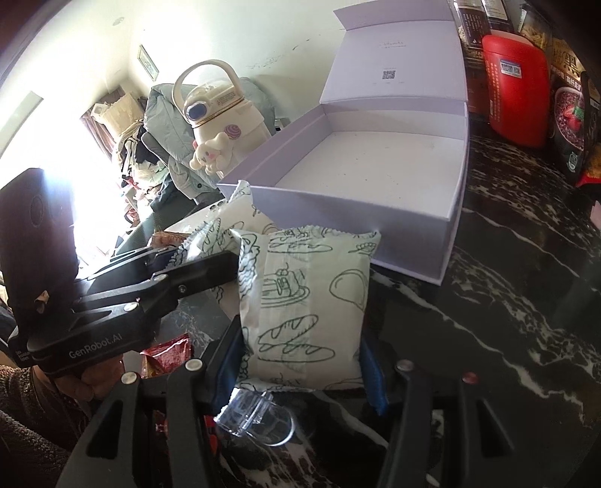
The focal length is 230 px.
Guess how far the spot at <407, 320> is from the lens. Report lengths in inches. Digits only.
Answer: 5.2
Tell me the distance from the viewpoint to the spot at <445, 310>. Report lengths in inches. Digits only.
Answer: 4.9
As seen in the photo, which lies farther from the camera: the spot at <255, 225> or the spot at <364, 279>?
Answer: spot at <255, 225>
